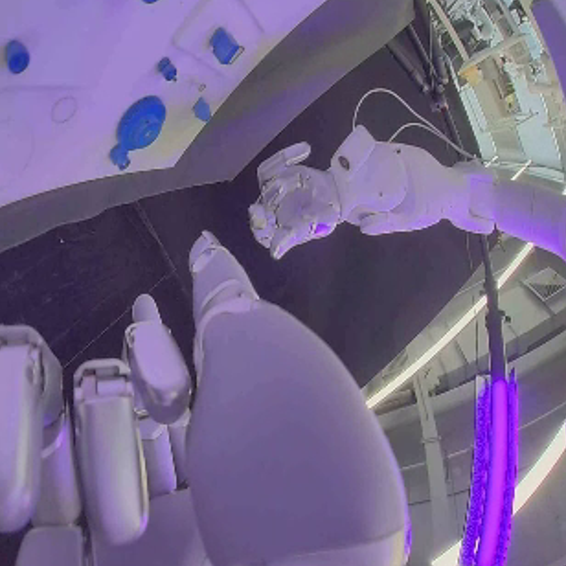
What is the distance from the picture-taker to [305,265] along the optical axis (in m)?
1.06

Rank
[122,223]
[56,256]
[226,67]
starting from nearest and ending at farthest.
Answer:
1. [226,67]
2. [56,256]
3. [122,223]

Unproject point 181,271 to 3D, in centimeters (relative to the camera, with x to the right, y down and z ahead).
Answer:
(-40.4, -4.7, 93.9)

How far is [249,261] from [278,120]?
50.3 cm

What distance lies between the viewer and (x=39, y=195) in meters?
0.17

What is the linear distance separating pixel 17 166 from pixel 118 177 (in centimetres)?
16.8

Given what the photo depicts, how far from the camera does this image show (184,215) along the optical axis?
947mm

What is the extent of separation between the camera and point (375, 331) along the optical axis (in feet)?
3.80

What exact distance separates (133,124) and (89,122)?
4.9 centimetres

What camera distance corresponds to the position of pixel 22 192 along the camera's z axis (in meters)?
0.14

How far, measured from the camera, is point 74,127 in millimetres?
157

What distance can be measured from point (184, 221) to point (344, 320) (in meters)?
0.77

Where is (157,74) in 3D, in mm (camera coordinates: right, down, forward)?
(-111, -173, 199)

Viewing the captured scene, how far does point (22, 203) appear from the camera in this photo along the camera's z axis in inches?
6.06

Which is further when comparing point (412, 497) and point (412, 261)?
point (412, 497)

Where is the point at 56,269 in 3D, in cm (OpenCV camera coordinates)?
(-65.4, -6.5, 52.7)

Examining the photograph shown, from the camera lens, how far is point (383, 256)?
109.7 centimetres

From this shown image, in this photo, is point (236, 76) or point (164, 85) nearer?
point (164, 85)

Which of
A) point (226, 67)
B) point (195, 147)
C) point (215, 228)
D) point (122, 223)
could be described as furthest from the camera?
point (215, 228)

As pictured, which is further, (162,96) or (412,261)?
(412,261)

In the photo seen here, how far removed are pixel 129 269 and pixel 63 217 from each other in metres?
0.58

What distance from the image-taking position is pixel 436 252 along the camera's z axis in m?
1.15

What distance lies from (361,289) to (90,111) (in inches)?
42.71
